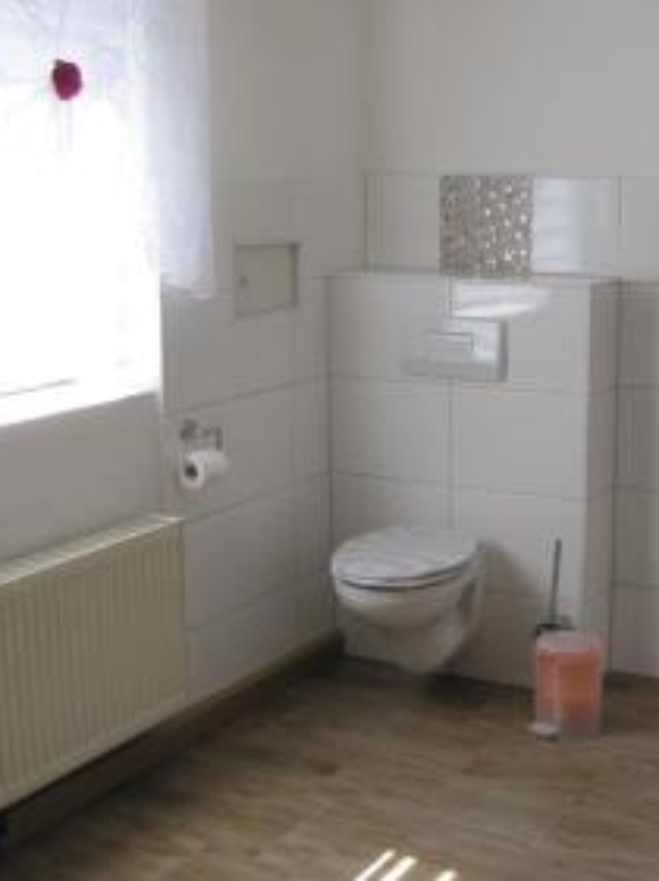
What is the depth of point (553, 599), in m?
3.715
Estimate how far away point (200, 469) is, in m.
3.246
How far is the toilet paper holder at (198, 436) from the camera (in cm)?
334.4
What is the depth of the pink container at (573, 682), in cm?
349.2
